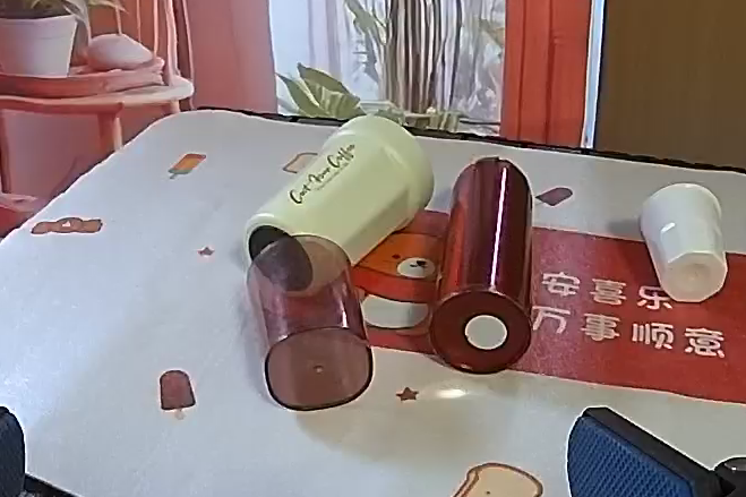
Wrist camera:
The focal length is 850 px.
Is the width of the dark red tumbler seen at (483, 280) under 3 cm? Write 1 for yes and 0 for no.
0
Using the dark red tumbler seen at (483, 280) as the anchor, say whether the small white cup is right or left of it in the image.
Right.
Is the smoky pink tumbler seen at (308, 328) found to the left or right of the small white cup in this wrist-cam image?
Left.
Toward the small white cup, does the smoky pink tumbler seen at (308, 328) need to move up or down in the image?
Up.
